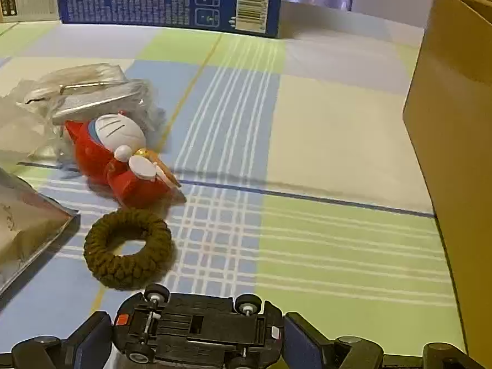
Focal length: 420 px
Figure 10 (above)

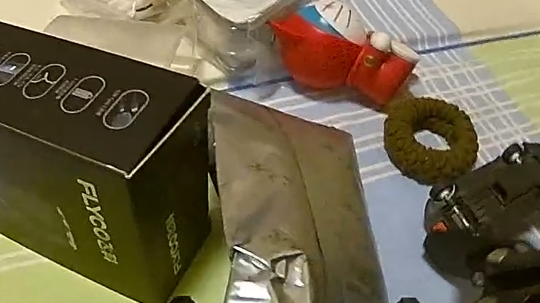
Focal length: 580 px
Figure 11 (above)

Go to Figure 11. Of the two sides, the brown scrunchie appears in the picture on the right.
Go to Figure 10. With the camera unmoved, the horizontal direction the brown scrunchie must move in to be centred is right.
